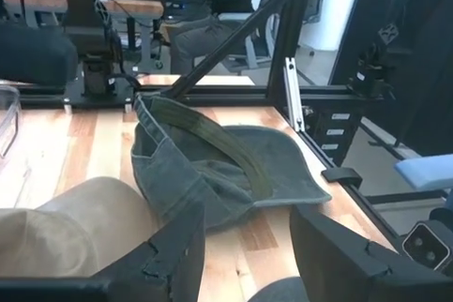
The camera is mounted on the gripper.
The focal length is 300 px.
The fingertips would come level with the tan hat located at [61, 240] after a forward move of 129 mm.
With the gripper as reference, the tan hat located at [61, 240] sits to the left.
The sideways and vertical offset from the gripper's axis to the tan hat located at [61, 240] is 152 mm left and 97 mm down.
